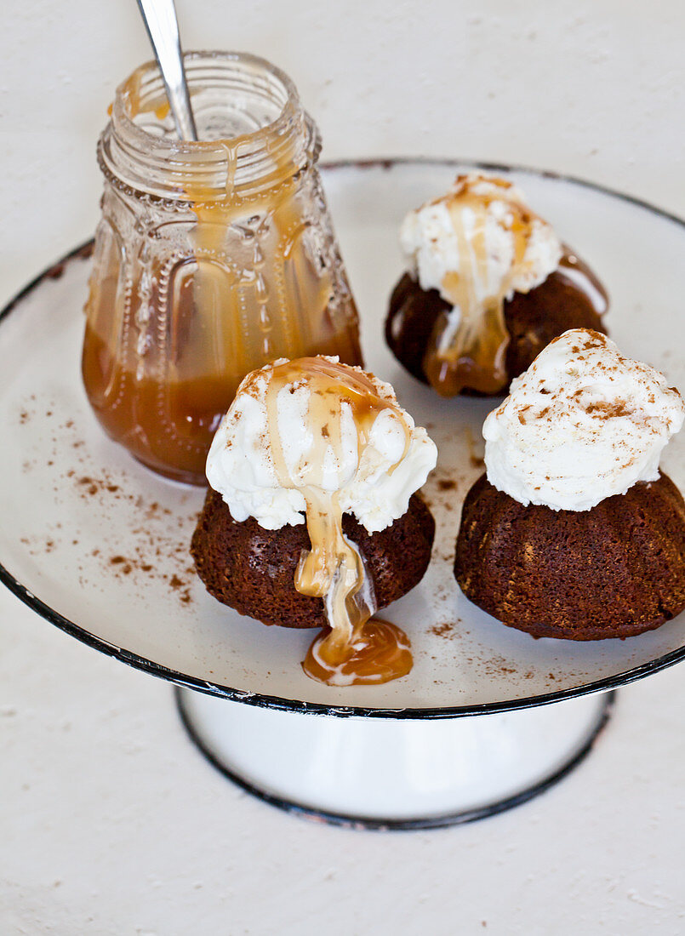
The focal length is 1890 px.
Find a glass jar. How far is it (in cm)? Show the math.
Location: (206, 259)
Endpoints: (168, 476), (243, 56)
Apparent size = √((243 − 168)² + (476 − 56)²) = 427 px
Real size ≈ 11.8 cm
Distance = focal length × real size ÷ apparent size = 1890 × 11.8 ÷ 427 = 52.2 cm
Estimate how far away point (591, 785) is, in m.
0.574
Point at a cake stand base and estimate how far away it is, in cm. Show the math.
Location: (393, 759)
Endpoints: (202, 751), (580, 759)
Apparent size = √((580 − 202)² + (759 − 751)²) = 378 px
Real size ≈ 11.3 cm
Distance = focal length × real size ÷ apparent size = 1890 × 11.3 ÷ 378 = 56.5 cm
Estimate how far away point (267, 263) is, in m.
0.520
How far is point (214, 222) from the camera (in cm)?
50.9
